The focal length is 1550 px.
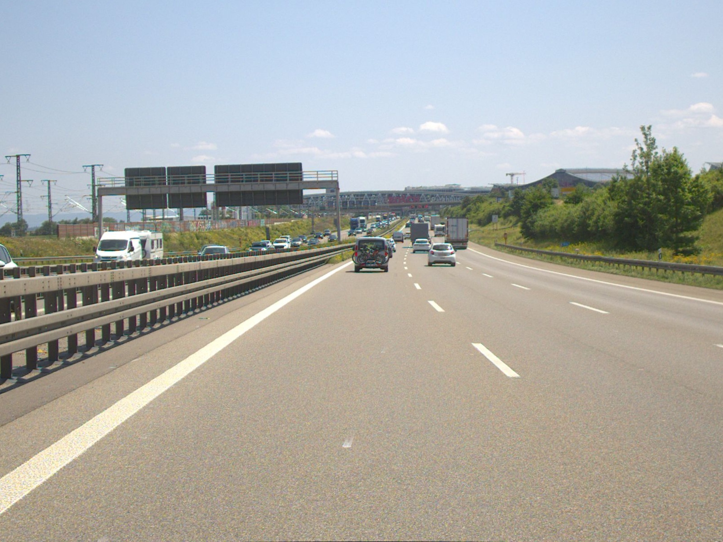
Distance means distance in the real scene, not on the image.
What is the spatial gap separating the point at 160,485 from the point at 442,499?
1.80 meters

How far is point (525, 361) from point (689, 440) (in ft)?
24.6

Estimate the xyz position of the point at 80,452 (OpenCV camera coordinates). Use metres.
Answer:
(-2.01, 1.30, 11.09)

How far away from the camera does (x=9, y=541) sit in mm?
7766

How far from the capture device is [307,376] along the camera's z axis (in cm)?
1764

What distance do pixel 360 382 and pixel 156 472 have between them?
22.4 feet

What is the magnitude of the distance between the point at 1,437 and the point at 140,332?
13.2m

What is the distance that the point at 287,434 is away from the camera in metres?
12.3

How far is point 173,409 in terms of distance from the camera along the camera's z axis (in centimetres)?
1396

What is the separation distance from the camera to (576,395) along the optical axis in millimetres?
15599

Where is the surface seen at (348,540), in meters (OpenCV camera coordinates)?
(-0.07, 1.39, 8.02)

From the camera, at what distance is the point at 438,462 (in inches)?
423

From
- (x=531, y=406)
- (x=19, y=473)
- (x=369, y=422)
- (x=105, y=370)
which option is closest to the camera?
(x=19, y=473)

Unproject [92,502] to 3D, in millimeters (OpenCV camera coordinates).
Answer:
(-1569, 1337, 9031)

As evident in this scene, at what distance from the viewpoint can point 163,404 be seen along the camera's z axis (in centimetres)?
1445

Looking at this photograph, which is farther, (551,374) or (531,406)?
(551,374)

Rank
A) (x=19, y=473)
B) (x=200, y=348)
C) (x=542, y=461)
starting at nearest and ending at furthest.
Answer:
(x=19, y=473) < (x=542, y=461) < (x=200, y=348)

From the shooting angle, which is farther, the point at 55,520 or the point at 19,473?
the point at 19,473

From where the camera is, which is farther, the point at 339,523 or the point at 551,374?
the point at 551,374

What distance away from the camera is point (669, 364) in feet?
64.6

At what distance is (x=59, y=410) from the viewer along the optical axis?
13.9m

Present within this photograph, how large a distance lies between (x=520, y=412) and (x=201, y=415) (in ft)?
9.50

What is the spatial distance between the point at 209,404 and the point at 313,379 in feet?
8.90
